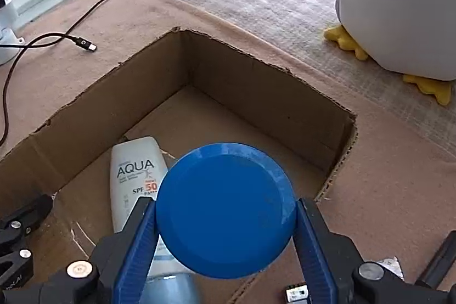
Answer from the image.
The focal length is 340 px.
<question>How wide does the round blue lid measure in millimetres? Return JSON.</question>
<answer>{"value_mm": 45}</answer>
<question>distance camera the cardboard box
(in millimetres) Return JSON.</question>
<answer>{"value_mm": 303}</answer>
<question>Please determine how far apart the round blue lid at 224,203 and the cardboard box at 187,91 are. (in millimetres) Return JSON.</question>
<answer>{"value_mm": 206}</answer>
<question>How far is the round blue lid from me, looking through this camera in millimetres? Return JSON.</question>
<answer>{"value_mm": 105}</answer>
